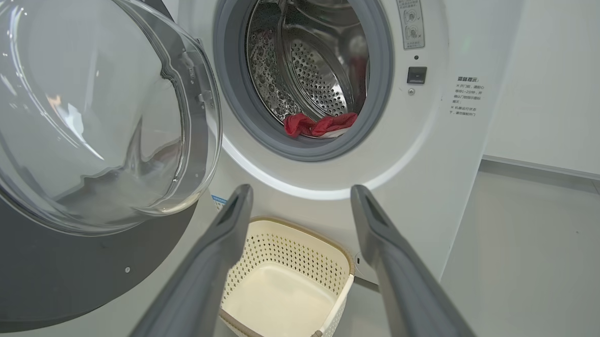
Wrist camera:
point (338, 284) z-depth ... 51 cm
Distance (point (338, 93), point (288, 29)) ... 23 cm
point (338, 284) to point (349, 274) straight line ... 8 cm
